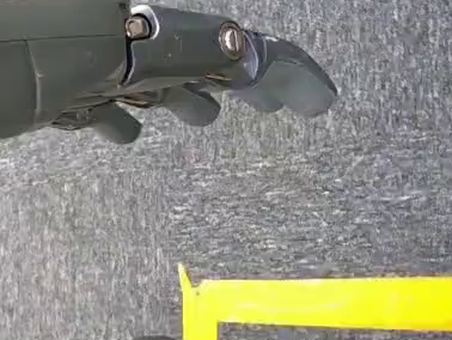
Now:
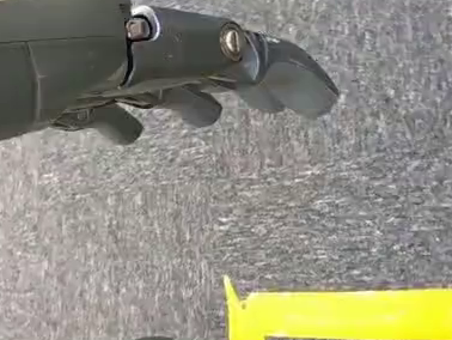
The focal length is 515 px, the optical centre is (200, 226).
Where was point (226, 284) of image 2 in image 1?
[180, 271]
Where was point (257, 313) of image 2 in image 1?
[210, 299]
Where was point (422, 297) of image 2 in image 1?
[363, 285]
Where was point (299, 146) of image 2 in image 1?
[252, 139]
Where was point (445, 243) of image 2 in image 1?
[385, 235]
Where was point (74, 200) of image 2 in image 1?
[31, 186]
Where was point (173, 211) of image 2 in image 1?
[130, 199]
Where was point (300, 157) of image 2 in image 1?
[252, 149]
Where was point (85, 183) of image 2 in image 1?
[42, 170]
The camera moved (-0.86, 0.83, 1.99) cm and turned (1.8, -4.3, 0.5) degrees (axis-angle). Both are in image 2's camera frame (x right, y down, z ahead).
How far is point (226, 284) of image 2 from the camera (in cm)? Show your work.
In image 1: (180, 271)
Lens distortion: small
Corrected for the turn = (180, 271) rotated by (-1.8, 4.3, -0.5) degrees = (219, 287)
Disparity in x = 219 - 226 = -7 px, too small to triangulate
Depth ≈ 74.7 cm
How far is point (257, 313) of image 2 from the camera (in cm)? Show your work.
In image 1: (210, 299)
Lens distortion: small
Corrected for the turn = (210, 299) rotated by (-1.8, 4.3, -0.5) degrees = (250, 316)
Disparity in x = 250 - 257 = -7 px, too small to triangulate
Depth ≈ 71.0 cm
